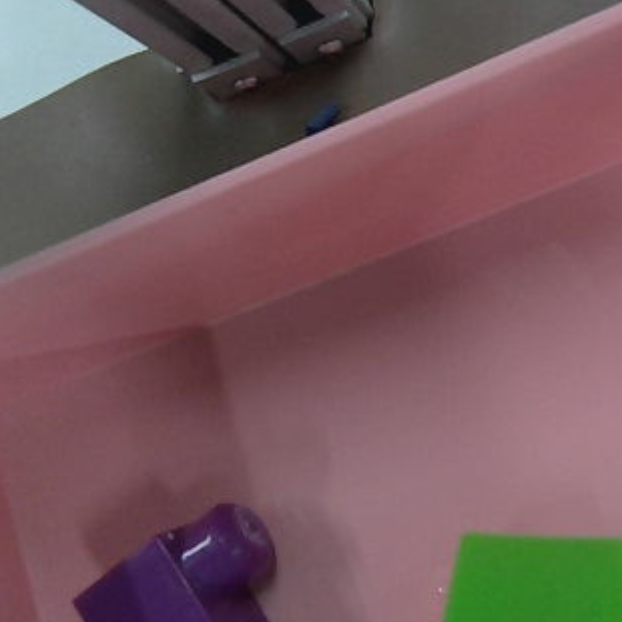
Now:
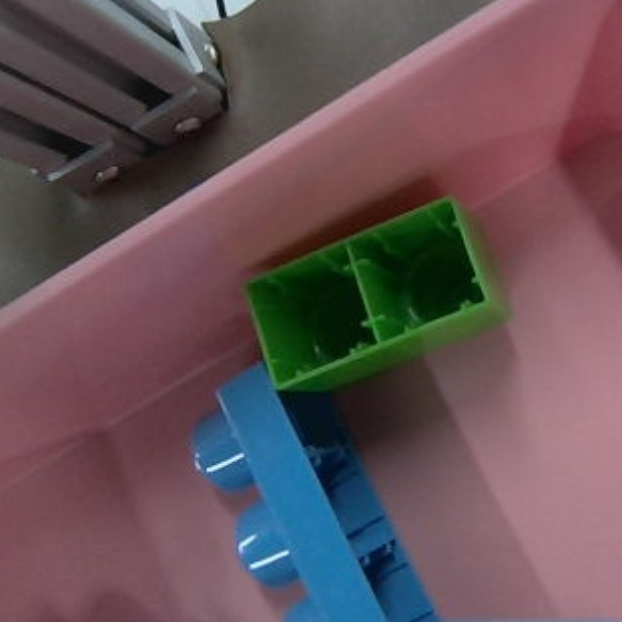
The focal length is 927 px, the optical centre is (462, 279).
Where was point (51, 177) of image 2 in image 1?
[194, 78]
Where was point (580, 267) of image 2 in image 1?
out of view
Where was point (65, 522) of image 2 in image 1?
[159, 408]
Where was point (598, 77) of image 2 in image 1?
out of view
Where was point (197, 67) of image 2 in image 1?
out of view
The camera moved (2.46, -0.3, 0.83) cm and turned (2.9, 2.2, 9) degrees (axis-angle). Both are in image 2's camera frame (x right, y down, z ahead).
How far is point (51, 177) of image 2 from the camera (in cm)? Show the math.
In image 1: (194, 78)
Lens distortion: small
Corrected for the turn = (194, 78) rotated by (-2.9, -2.2, -9) degrees = (133, 171)
Shift in x = 133 − 51 = 82 px
Pixels from centre = 133 − 462 = -329 px
Depth = (focal length × move right − pixels from centre × move ahead) / shift = (927 × 2.46 − (-329) × 0.83) / 82 = (2280.42 − (-273.07)) / 82 = 2553.49 / 82 = 31.1 cm
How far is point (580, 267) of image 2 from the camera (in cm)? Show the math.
In image 1: out of view, so can't triangulate
Depth ≈ 29.4 cm
